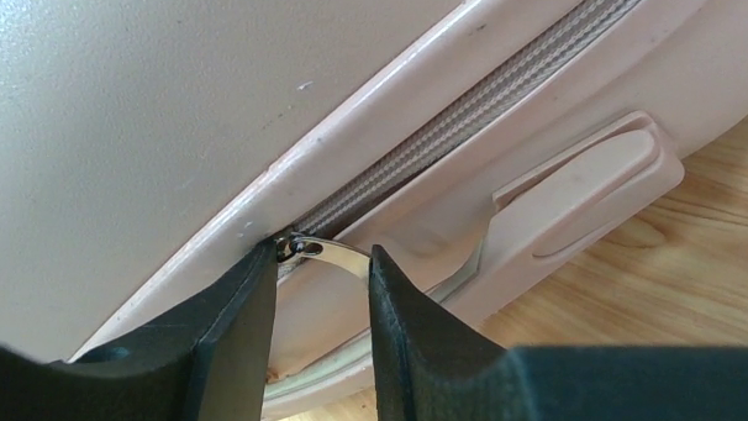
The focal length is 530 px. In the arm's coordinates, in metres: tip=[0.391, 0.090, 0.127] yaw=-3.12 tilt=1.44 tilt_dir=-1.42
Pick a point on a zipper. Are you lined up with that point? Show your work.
Zipper: pixel (540, 59)
Where the gripper would land if lowered straight down: (319, 255)
Gap right in the picture ≈ 0.074 m
Gap up in the picture ≈ 0.019 m
Picture right, in the arm's axes = (cos(yaw), sin(yaw)) = (cos(-3.12), sin(-3.12)) = (-1.000, -0.022)
Picture up, in the arm's axes = (-sin(yaw), cos(yaw)) = (0.022, -1.000)
Move = gap right × picture right + gap up × picture up = 0.074 × (-1.000, -0.022) + 0.019 × (0.022, -1.000) = (-0.074, -0.021) m
New position = tip + move = (0.391, 0.090) + (-0.074, -0.021) = (0.317, 0.069) m
Distance to move = √((-0.074)² + (-0.021)²) = 0.077 m
Lined up (within 0.02 m)? 0.077 ≥ 0.02, so no
